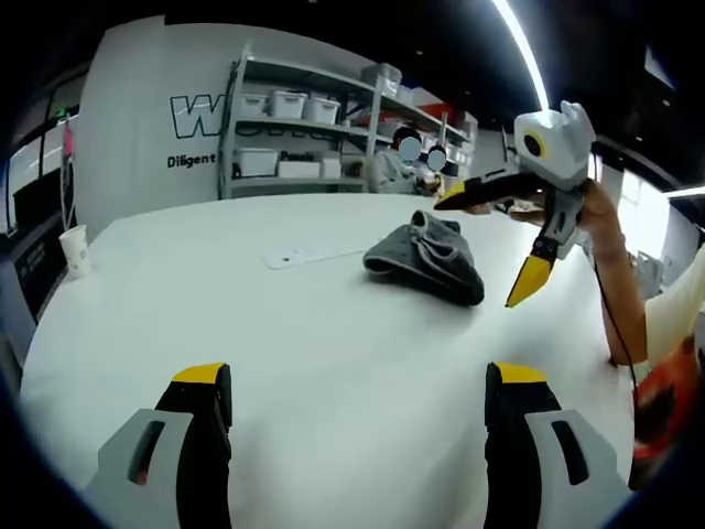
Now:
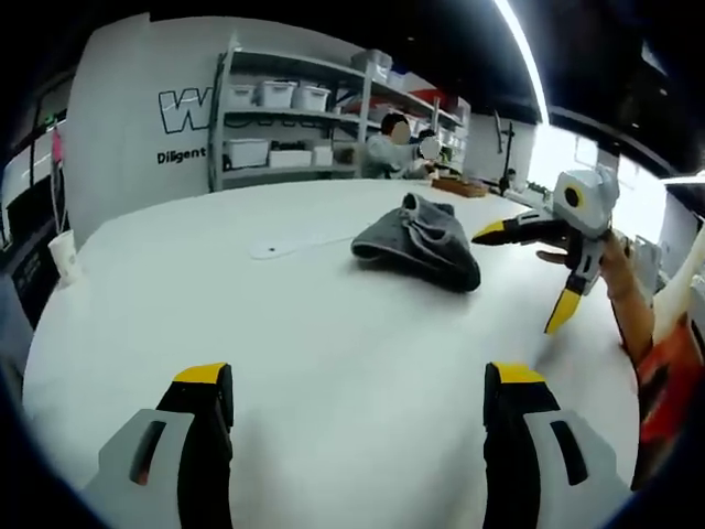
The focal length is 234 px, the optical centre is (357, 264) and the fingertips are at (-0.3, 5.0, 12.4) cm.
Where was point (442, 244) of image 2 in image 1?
[449, 260]
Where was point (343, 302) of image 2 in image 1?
[354, 313]
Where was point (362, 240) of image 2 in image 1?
[374, 254]
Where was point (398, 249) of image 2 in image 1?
[407, 264]
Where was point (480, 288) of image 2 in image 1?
[484, 302]
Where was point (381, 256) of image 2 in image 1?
[391, 270]
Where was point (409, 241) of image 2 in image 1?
[417, 257]
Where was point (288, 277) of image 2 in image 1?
[301, 287]
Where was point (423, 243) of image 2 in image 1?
[431, 258]
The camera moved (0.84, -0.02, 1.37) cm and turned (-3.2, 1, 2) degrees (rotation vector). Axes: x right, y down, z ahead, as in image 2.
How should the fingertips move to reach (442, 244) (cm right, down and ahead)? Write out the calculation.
Match in image 1: (449, 260)
Lens distortion: small
Corrected for the turn = (449, 260) rotated by (3.2, -1, -2) degrees = (444, 244)
Disparity in x = 444 − 442 = 2 px, too small to triangulate
Depth by eye ≈ 26.0 cm
Right of the camera ≈ 9.9 cm
Down from the camera ≈ -2.4 cm
Offset = (right, down, depth) − fingertips = (9.9, -2.4, 26.0) − (-0.3, 5.0, 12.4) = (10.2, -7.4, 13.6) cm
Between the fingers? no
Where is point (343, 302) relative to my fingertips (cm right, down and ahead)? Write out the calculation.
Match in image 1: (354, 313)
Lens distortion: small
Corrected for the turn = (354, 313) rotated by (3.2, -1, -2) degrees = (351, 300)
Disparity in x = 351 − 343 = 8 px, too small to triangulate
Depth by eye ≈ 25.6 cm
Right of the camera = (x − centre x) × depth / focal length = (343 − 357) × 25.6 / 234 = -1.5 cm
Down from the camera = (y − centre y) × depth / focal length = (302 − 264) × 25.6 / 234 = 4.2 cm
Offset = (right, down, depth) − fingertips = (-1.5, 4.2, 25.6) − (-0.3, 5.0, 12.4) = (-1.2, -0.8, 13.2) cm
Between the fingers? no
